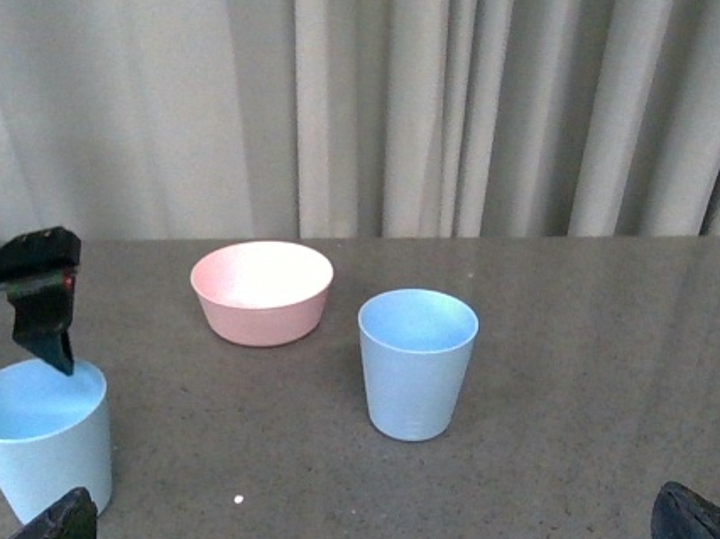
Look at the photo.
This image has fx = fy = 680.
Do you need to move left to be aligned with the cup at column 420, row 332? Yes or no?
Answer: No.
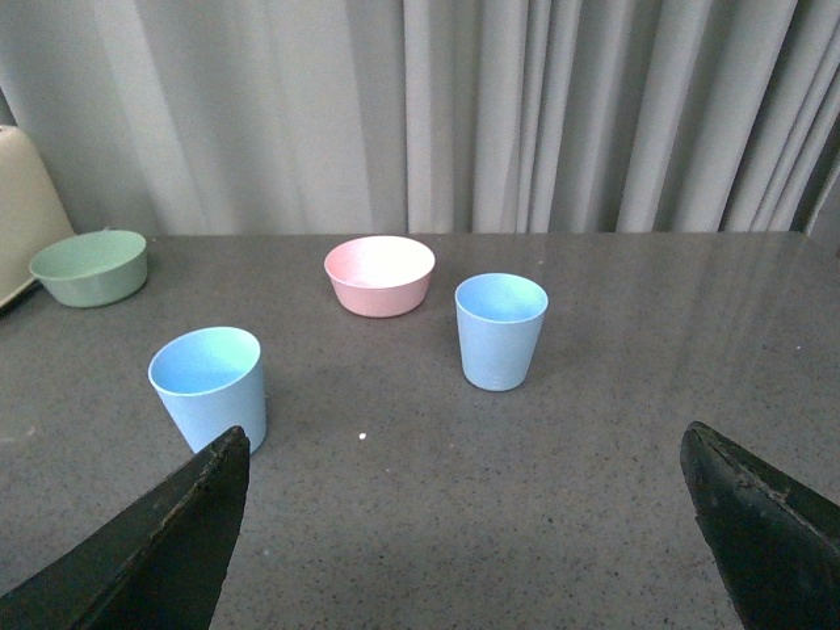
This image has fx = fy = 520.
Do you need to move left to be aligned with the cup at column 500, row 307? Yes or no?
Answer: No.
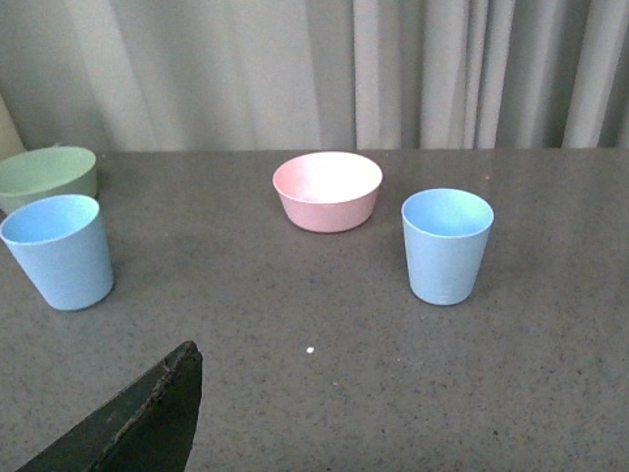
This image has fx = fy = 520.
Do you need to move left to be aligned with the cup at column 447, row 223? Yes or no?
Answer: No.
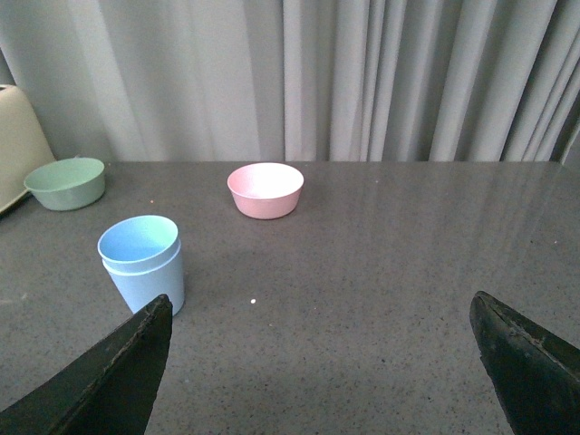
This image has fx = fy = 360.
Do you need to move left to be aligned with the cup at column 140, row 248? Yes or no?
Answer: Yes.
